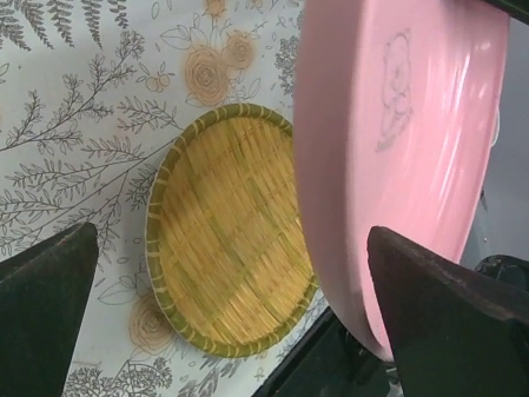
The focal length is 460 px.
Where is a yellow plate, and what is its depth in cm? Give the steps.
Location: (227, 230)
Endpoints: (206, 116), (246, 356)
Size in pixels = sqrt((246 - 206)^2 + (356 - 116)^2) = 243 px
Real size ≈ 16.7 cm
Depth = focal length * real size / size in pixels = 460 * 16.7 / 243 = 31.6 cm
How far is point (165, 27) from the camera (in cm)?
30.9
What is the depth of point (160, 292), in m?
0.27
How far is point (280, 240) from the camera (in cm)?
36.6
